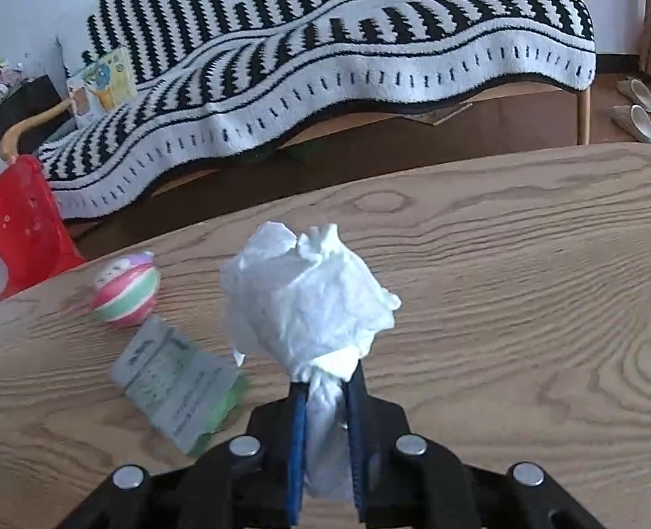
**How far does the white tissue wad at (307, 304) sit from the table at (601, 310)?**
163 millimeters

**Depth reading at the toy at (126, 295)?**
245 millimeters

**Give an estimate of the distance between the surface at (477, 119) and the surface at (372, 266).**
1250 millimeters

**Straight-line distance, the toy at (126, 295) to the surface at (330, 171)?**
1057 millimeters

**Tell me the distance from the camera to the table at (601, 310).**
162 millimeters

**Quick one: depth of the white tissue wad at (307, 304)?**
113 millimeters

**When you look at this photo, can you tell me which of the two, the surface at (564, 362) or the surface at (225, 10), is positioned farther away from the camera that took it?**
The surface at (225, 10)

